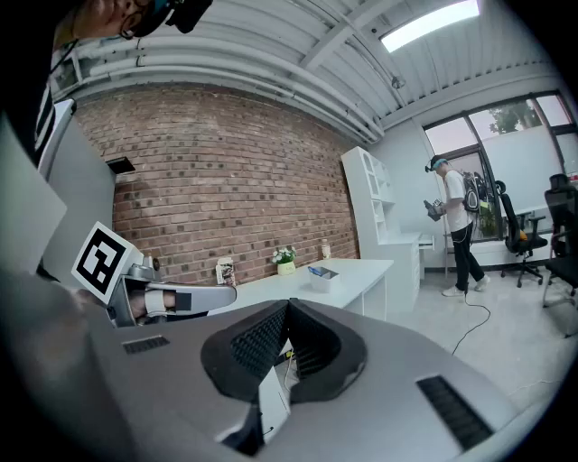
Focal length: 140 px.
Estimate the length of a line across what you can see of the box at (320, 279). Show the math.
Real span ~ 12.9 cm
Endpoints: (310, 279), (340, 279)
Span in the image = 340 - 310 = 30 px
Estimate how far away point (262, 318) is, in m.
0.08
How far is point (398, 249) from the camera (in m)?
1.15
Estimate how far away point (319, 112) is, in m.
1.48
